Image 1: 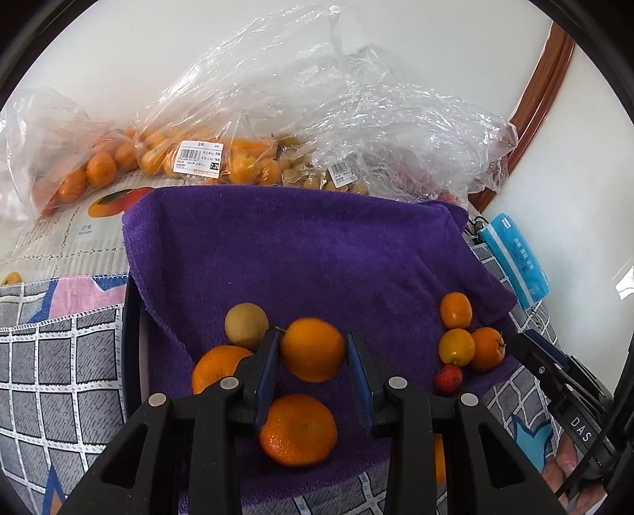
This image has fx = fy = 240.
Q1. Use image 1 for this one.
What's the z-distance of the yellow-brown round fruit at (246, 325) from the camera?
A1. It's roughly 0.128 m from the lens.

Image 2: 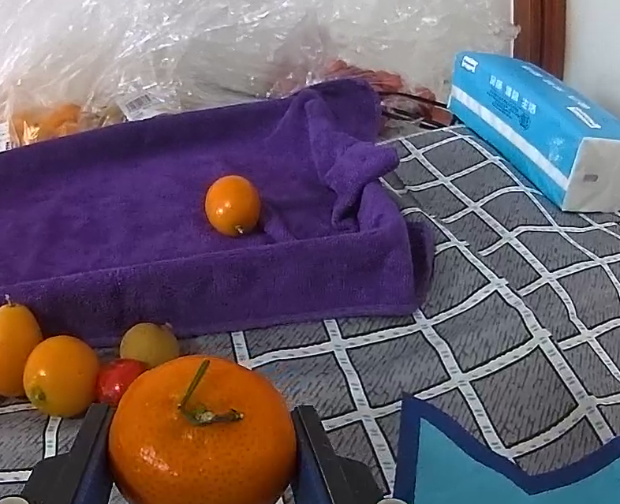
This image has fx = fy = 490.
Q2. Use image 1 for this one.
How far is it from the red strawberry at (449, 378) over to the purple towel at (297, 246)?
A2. About 0.164 m apart.

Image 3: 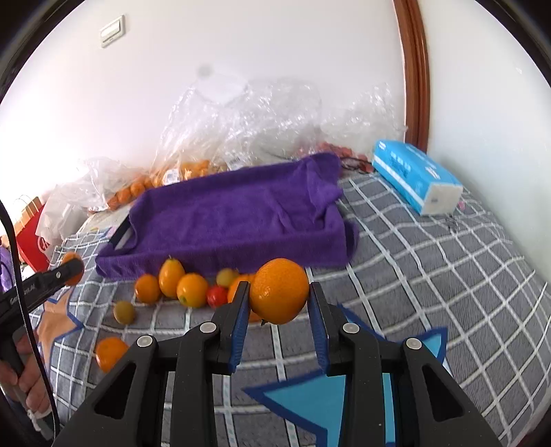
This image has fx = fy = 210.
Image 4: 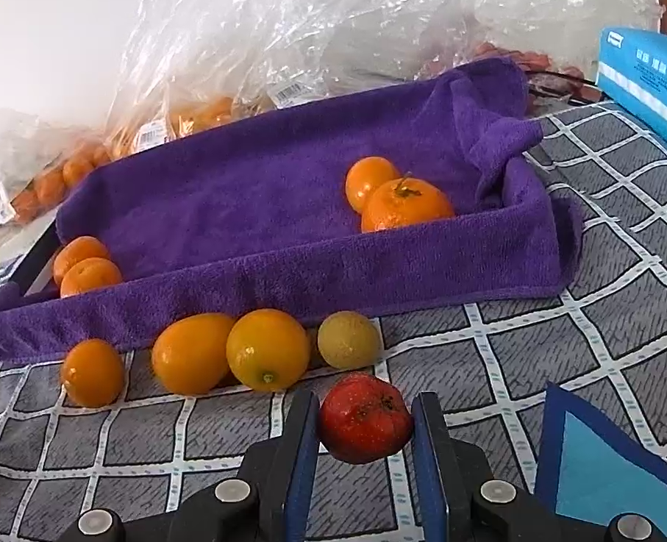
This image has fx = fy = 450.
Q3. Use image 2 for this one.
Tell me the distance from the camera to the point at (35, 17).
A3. Roughly 0.380 m from the viewpoint.

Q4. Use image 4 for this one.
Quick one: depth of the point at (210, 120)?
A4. The camera is 0.421 m from the point at (210, 120).

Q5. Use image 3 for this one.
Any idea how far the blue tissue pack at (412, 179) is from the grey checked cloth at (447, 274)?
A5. Best guess: 0.146 m.

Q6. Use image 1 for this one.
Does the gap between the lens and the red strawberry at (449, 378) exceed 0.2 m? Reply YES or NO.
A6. NO.

